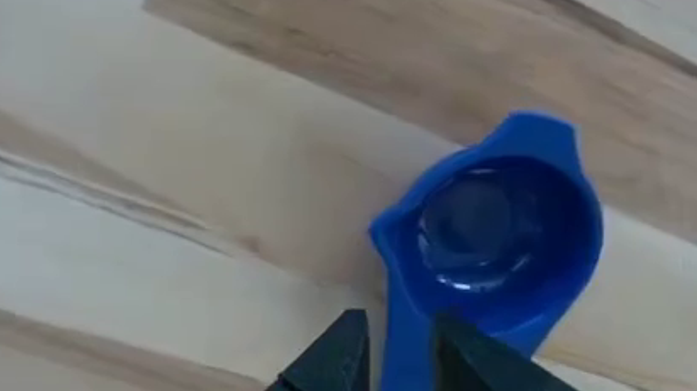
How much distance separates the camera from the small dark-blue plastic measuring cup near x=502, y=244?
154 millimeters
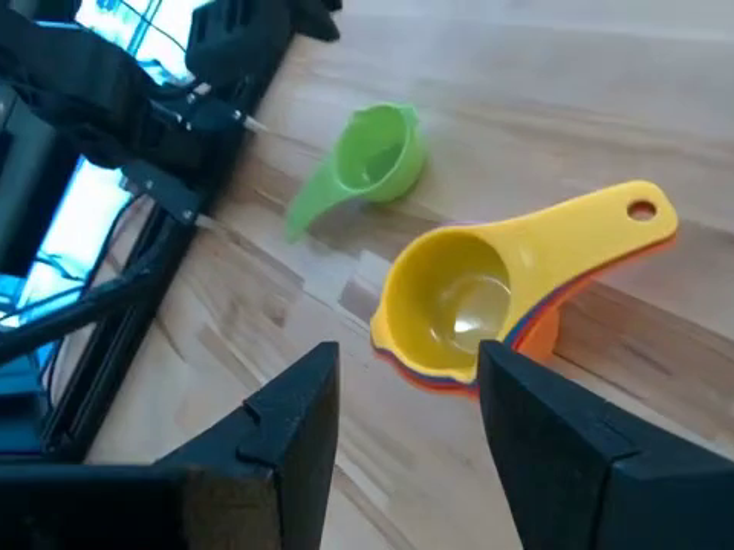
How much distance separates the camera from the yellow cup near x=457, y=306?
264 millimeters
